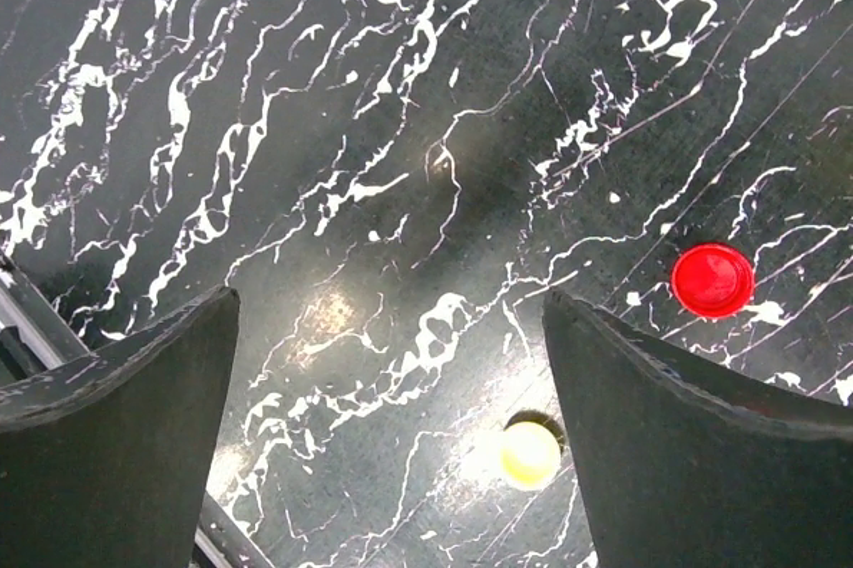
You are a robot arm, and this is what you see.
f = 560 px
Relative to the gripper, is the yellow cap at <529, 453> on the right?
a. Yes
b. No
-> a
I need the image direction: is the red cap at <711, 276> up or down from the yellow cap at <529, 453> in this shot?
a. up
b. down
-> a
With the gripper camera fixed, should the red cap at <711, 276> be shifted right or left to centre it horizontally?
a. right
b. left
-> b
